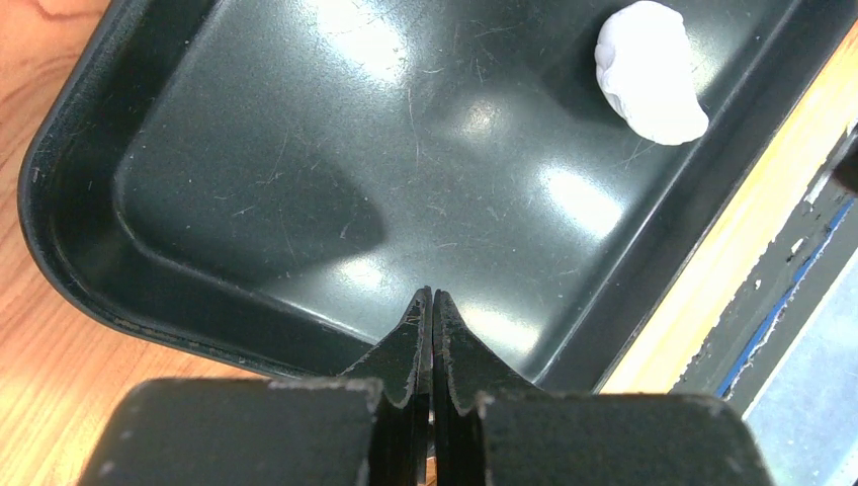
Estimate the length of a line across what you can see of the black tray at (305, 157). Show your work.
Actual size ≈ 27.2 cm
Edges: (20, 194), (730, 194)
Size in pixels = 730 − 20 = 710 px
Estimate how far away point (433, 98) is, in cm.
15.9
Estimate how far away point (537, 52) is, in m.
0.17
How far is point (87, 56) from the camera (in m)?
0.10
